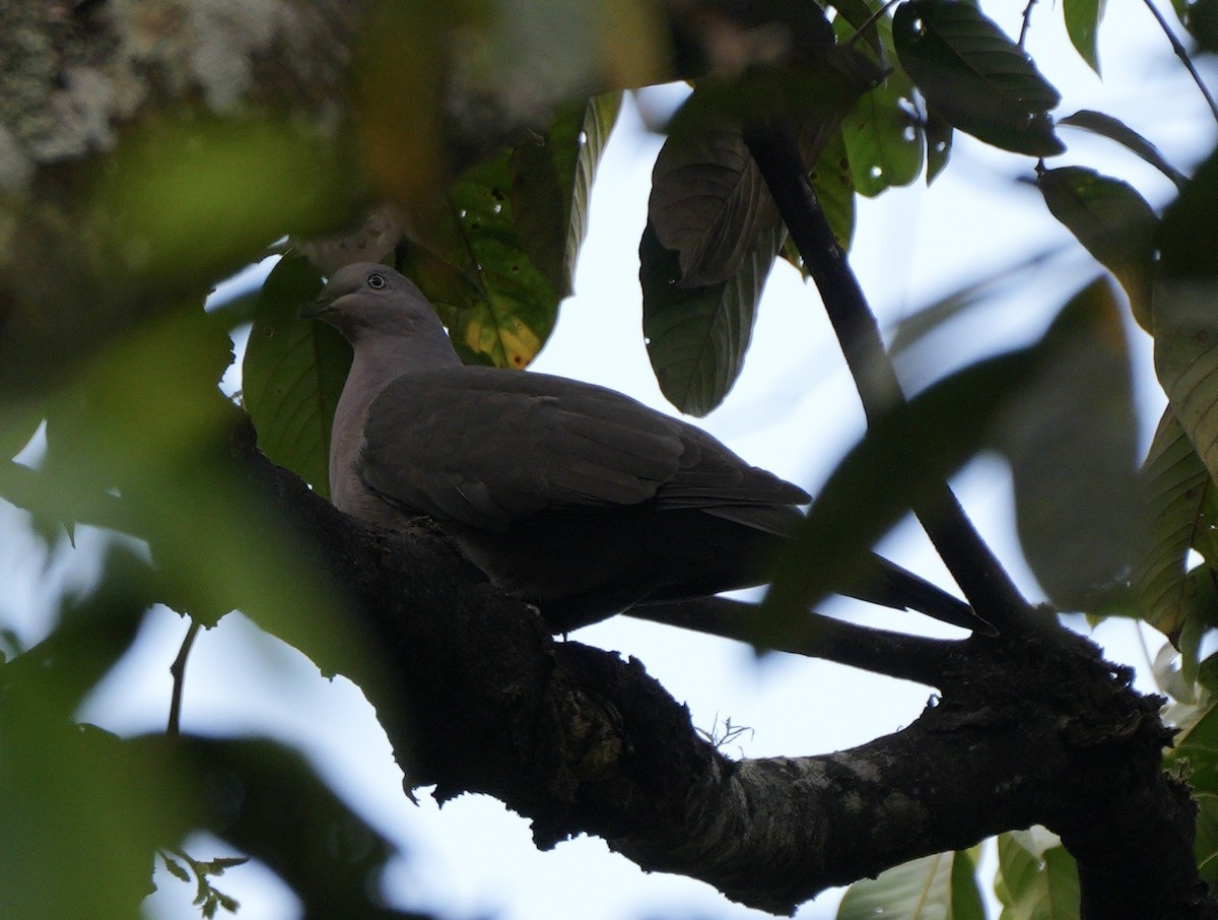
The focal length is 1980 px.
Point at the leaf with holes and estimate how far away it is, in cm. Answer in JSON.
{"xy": [1169, 525], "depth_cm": 82.6}
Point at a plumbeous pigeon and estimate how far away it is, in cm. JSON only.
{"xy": [554, 473], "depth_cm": 102.8}
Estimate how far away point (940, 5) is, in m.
0.776
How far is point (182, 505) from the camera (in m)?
0.472
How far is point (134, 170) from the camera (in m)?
0.489
